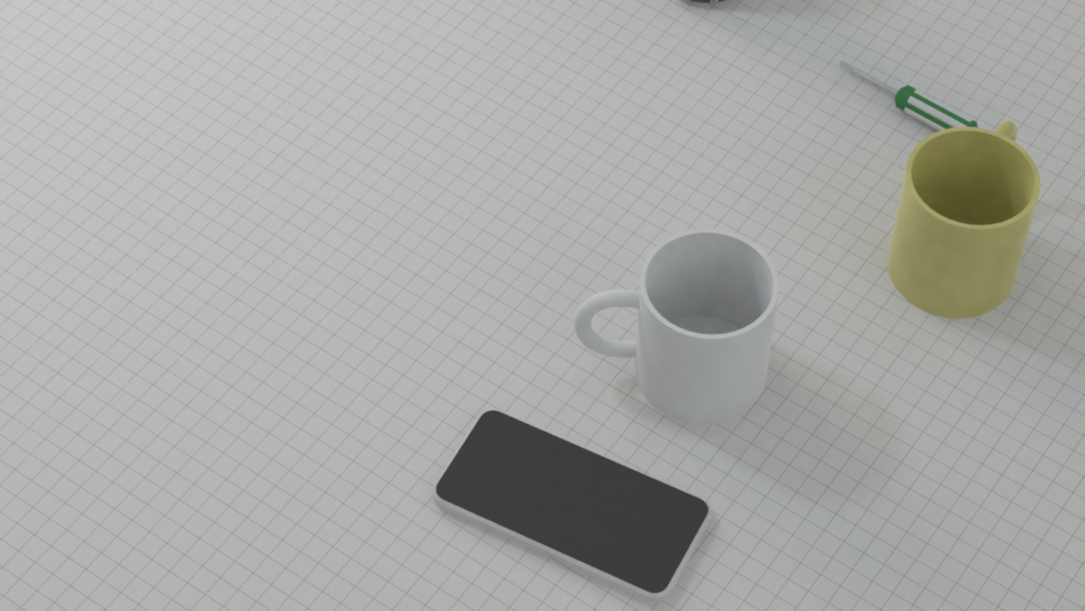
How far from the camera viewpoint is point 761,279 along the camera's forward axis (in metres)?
1.32

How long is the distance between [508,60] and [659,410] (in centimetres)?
29.5

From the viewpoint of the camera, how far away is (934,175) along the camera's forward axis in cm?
138.6

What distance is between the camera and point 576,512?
128.8 centimetres

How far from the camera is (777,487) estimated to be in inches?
51.50

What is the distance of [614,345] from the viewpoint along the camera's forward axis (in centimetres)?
133.6

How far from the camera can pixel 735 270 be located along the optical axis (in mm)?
1332

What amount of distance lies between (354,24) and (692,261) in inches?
13.08

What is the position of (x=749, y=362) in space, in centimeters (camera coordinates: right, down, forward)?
(11.8, 3.3, 129.8)

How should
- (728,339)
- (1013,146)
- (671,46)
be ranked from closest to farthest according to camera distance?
1. (728,339)
2. (1013,146)
3. (671,46)

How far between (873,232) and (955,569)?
0.24 meters

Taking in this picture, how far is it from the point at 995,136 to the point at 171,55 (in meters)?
0.54

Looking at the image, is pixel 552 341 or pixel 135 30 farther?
pixel 135 30

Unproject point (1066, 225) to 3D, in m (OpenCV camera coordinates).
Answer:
(0.329, -0.050, 1.425)

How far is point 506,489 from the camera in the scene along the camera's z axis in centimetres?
129.7

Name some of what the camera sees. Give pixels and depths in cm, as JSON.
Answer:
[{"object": "screwdriver", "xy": [919, 104], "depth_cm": 146.4}]

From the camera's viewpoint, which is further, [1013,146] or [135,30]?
[135,30]

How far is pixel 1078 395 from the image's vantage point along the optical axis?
1347 millimetres
